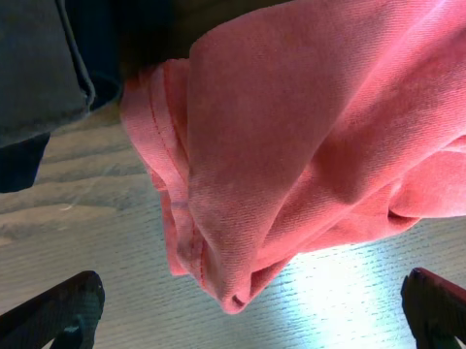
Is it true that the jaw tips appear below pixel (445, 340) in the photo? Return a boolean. False
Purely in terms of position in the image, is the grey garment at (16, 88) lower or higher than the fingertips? Higher
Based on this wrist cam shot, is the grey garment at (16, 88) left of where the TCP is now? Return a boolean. True
